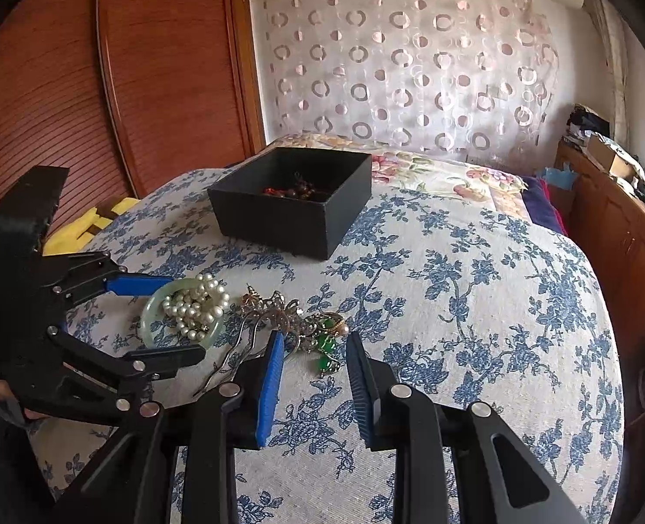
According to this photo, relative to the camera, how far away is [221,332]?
0.596ft

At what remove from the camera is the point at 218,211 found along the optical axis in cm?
25.1

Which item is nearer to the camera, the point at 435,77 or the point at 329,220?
the point at 329,220

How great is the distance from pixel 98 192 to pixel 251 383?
1002 mm

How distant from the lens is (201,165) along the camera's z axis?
109.3 centimetres

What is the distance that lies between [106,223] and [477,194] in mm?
1276

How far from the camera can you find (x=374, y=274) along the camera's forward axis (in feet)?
0.71

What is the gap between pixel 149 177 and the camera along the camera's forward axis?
2.758 feet

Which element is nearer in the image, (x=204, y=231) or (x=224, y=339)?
(x=224, y=339)

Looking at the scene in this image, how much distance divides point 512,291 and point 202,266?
287 mm

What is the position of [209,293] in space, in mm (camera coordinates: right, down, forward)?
(-88, 24, 193)

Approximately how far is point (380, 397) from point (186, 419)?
0.203ft

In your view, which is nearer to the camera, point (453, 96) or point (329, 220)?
point (329, 220)

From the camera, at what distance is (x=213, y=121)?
1.07 meters

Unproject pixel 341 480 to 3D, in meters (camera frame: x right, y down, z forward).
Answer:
(0.011, 0.113, 0.104)

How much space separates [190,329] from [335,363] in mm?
110

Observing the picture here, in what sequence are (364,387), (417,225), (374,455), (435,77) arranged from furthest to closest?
1. (435,77)
2. (417,225)
3. (374,455)
4. (364,387)

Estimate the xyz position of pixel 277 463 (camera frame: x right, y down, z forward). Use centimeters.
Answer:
(-2.3, 10.8, 11.2)

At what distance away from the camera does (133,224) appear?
32.8 cm

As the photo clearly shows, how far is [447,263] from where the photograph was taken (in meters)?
0.22

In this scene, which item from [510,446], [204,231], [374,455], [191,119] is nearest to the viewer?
[510,446]

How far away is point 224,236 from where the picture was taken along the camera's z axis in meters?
0.28

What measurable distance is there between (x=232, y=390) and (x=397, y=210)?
26.5 cm
